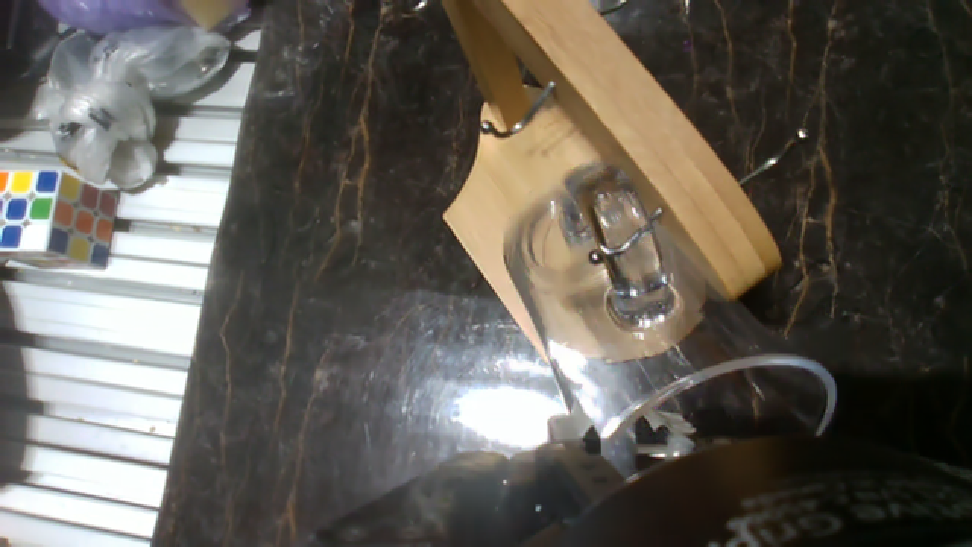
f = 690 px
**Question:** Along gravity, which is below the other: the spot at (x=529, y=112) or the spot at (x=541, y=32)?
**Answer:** spot at (x=529, y=112)

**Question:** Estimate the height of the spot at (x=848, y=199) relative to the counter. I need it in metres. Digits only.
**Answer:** 0.000

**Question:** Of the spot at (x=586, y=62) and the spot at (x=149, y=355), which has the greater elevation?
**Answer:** spot at (x=586, y=62)

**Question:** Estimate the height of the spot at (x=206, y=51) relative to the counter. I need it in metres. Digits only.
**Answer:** 0.021

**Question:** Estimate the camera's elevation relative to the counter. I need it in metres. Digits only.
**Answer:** 0.421

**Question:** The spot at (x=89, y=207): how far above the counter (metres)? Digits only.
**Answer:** 0.025

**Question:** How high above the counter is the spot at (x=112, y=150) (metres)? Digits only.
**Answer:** 0.040

